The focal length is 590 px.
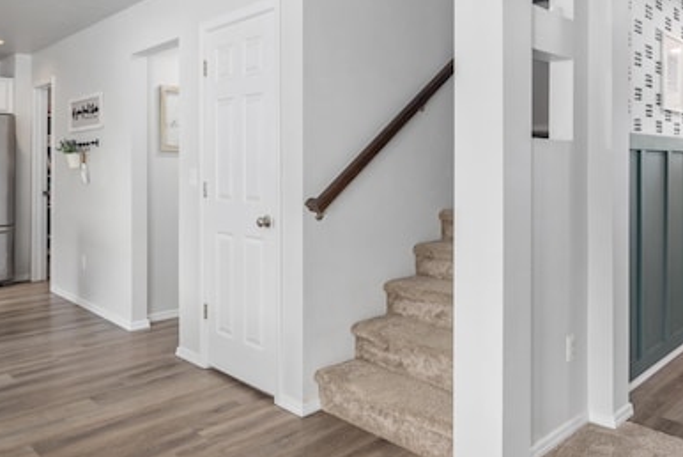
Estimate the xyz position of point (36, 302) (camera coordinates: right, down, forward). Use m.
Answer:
(-2.68, 0.63, 5.58)

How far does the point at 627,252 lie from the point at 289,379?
1.76 meters

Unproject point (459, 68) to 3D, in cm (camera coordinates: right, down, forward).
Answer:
(44, -60, 215)

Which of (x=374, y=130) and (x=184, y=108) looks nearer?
(x=374, y=130)

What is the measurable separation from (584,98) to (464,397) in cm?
140

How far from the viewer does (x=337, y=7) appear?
9.66ft

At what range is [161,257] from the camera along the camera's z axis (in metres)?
4.84

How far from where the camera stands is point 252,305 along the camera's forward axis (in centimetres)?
333

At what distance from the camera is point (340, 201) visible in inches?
120

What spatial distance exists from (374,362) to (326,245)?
65 centimetres

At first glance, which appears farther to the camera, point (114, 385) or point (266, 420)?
point (114, 385)

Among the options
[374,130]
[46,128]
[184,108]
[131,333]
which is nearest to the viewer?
[374,130]

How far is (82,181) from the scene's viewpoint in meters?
5.26

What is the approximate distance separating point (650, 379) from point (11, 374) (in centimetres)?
367

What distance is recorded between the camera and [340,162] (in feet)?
9.97

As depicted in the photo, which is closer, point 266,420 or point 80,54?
point 266,420

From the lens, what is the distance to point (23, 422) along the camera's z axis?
305 cm

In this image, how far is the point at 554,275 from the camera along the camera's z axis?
247 centimetres

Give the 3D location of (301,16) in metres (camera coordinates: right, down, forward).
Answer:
(-0.19, -1.03, 2.83)

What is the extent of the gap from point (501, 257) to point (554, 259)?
1.71ft

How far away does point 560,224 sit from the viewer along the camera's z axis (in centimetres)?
248

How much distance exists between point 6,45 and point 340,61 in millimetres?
4371

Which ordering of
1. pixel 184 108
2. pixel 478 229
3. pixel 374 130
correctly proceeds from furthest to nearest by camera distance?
pixel 184 108, pixel 374 130, pixel 478 229
